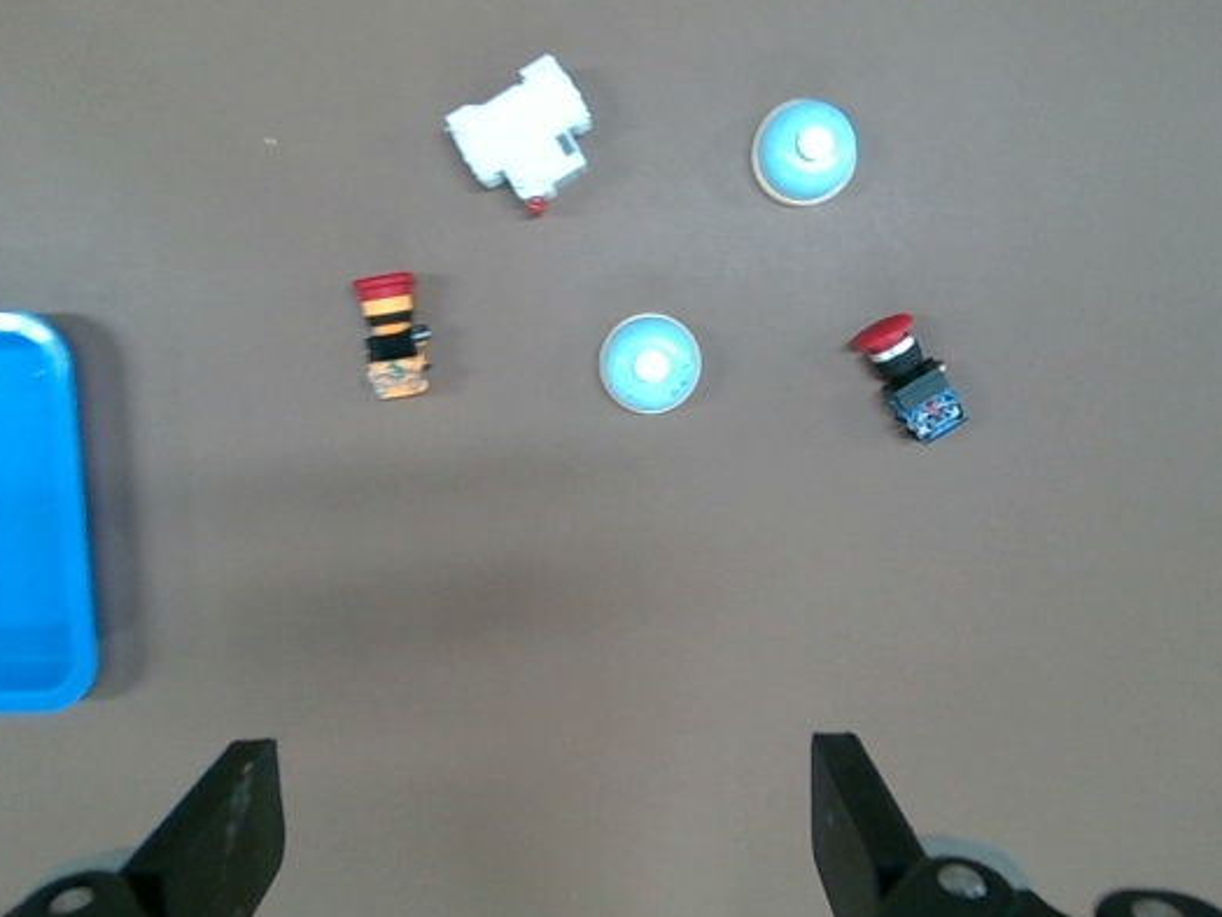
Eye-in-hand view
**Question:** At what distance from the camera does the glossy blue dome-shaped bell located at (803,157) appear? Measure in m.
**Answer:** 0.537 m

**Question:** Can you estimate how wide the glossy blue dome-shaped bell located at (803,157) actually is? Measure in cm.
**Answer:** 6.3 cm

